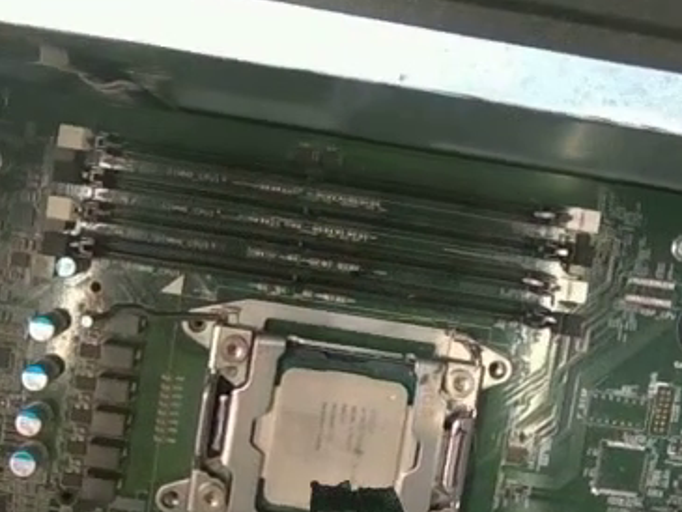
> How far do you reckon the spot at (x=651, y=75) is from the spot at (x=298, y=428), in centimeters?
Approximately 16.9 centimetres.
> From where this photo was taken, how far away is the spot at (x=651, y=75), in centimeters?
It's about 8.1 centimetres away.
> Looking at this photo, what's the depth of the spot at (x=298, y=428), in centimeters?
Depth: 22.6 centimetres.
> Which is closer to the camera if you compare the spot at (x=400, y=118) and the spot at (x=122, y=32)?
It looks like the spot at (x=122, y=32) is nearer.
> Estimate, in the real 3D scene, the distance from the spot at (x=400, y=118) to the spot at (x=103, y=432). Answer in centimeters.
12.9 centimetres or so.
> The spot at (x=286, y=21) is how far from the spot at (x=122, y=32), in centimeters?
Just about 1.7 centimetres.
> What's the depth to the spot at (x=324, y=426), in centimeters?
Roughly 22.6 centimetres.
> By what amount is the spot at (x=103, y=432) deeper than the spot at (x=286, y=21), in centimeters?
About 14.6 centimetres further away.
